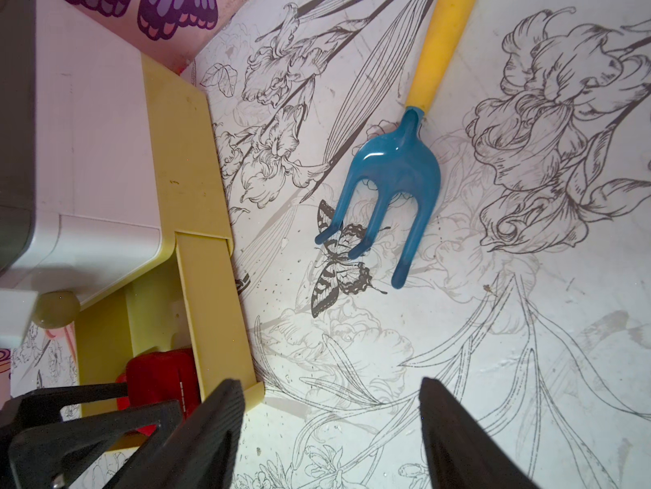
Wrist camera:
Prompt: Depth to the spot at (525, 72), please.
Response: 171 mm.

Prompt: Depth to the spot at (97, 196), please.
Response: 182 mm.

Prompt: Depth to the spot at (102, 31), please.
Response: 223 mm.

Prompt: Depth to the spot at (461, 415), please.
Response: 75 mm.

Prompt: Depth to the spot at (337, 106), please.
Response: 237 mm.

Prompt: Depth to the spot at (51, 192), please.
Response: 161 mm.

